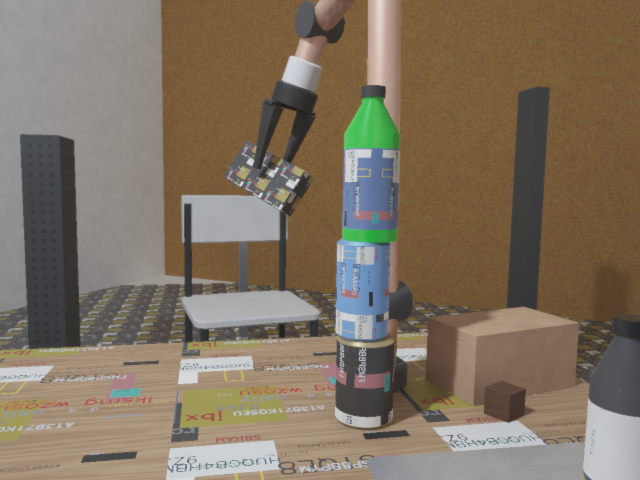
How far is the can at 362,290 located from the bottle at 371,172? 14.1 cm.
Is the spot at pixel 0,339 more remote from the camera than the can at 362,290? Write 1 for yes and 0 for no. 1
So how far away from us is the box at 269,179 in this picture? 105.9 cm.
